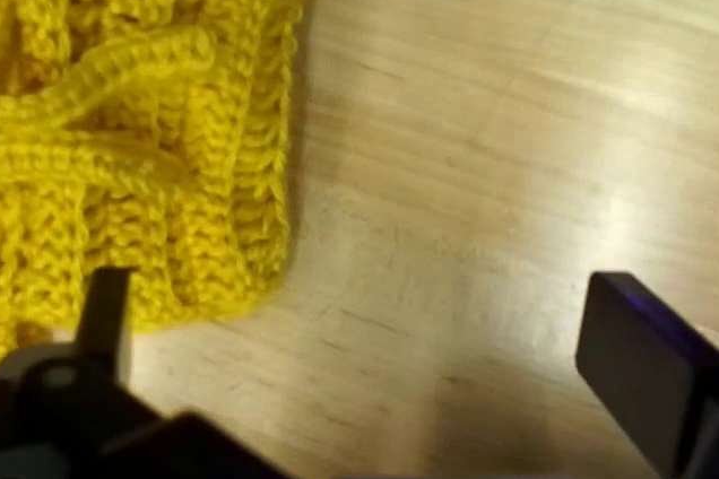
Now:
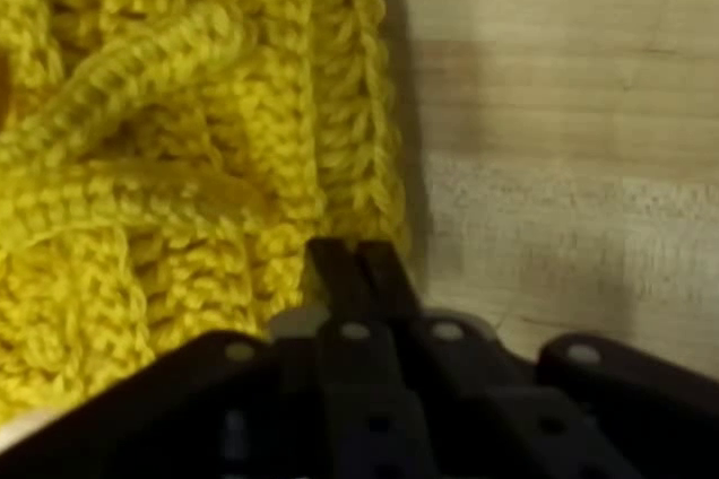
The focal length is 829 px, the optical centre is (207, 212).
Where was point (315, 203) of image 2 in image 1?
[226, 185]
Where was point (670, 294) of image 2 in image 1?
[443, 313]
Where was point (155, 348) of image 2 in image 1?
[84, 271]
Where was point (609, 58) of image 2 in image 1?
[445, 141]
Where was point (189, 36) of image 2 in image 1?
[176, 48]
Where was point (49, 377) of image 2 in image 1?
out of view
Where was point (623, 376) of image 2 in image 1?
on the gripper
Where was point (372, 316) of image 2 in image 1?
on the gripper
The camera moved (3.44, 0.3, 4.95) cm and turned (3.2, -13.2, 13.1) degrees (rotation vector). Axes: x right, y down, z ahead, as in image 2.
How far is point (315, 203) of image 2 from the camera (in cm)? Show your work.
Same point in image 1: (226, 185)
Lens distortion: small
With the camera's turn undone = (226, 185) rotated by (-3.2, 13.2, -13.1) degrees = (418, 205)
Shift in x = 418 - 315 = 103 px
Pixels from centre = 418 - 207 = 211 px
Depth = (focal length * move right - pixels from centre * move ahead) / shift = (829 * 3.44 - 211 * 4.95) / 103 = (2851.76 - 1044.45) / 103 = 1807.31 / 103 = 17.5 cm
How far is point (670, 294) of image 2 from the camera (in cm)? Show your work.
Same point in image 1: (443, 313)
Lens distortion: small
With the camera's turn undone = (443, 313) rotated by (-3.2, 13.2, -13.1) degrees = (694, 287)
Shift in x = 694 - 670 = 24 px
Pixels from centre = 694 - 207 = 487 px
Depth = (focal length * move right - pixels from centre * move ahead) / shift = (829 * 3.44 - 487 * 4.95) / 24 = (2851.76 - 2410.65) / 24 = 441.11 / 24 = 18.4 cm
